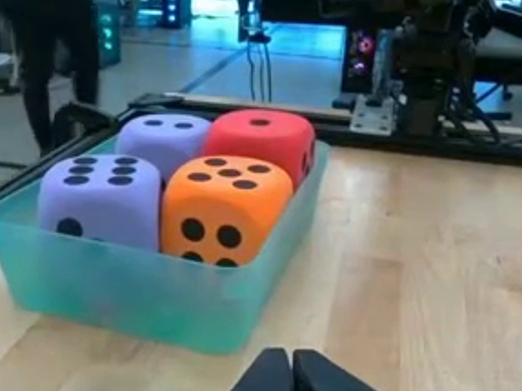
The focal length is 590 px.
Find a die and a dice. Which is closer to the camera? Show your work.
Die: pixel (268, 135), depth ≈ 44.1 cm
Dice: pixel (226, 193), depth ≈ 37.2 cm
Compare the depths: 37.2 < 44.1
Closer to the camera: dice
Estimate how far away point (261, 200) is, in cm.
37.3
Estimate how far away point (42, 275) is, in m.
0.373
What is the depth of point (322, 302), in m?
0.417
